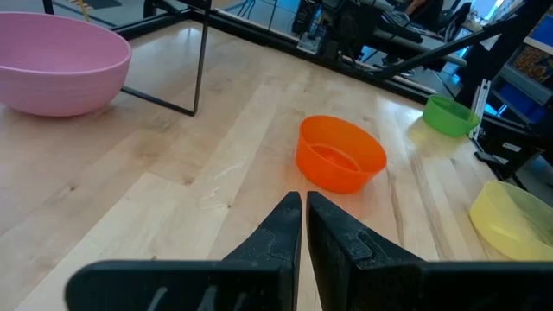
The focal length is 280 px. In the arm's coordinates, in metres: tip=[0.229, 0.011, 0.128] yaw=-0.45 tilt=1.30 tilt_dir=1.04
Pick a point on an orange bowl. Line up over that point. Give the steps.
Orange bowl: at (340, 155)
Where the gripper would land: below the image
Gap right in the image ≈ 0.117 m
Gap up in the image ≈ 0.246 m
Image right, in the arm's axes = (cos(yaw), sin(yaw)) = (cos(-0.45), sin(-0.45)) = (0.900, -0.435)
Image up, in the arm's axes = (-sin(yaw), cos(yaw)) = (0.435, 0.900)
Move = gap right · image right + gap up · image up = 0.117 · (0.900, -0.435) + 0.246 · (0.435, 0.900) = (0.212, 0.171) m
Target = tip + move = (0.229, 0.011) + (0.212, 0.171) = (0.441, 0.182) m
Distance to move = √(0.212² + 0.171²) = 0.272 m
Lined up to begin with (within 0.02 m)? 0.272 ≥ 0.02, so no
